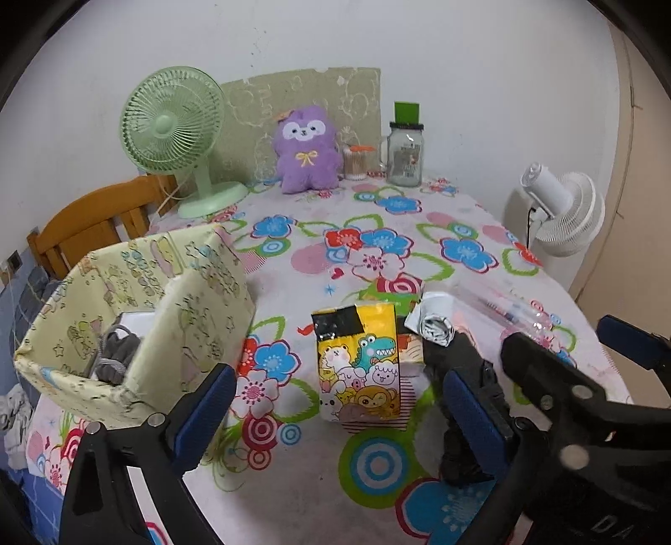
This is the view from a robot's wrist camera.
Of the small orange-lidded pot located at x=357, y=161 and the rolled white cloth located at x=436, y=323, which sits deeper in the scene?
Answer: small orange-lidded pot
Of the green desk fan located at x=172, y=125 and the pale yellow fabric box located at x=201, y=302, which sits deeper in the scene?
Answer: green desk fan
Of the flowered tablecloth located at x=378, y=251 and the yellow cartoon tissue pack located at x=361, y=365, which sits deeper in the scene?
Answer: flowered tablecloth
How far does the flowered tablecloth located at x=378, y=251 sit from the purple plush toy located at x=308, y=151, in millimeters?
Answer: 294
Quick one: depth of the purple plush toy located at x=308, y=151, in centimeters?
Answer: 45.9
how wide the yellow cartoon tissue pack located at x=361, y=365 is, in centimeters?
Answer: 5.0
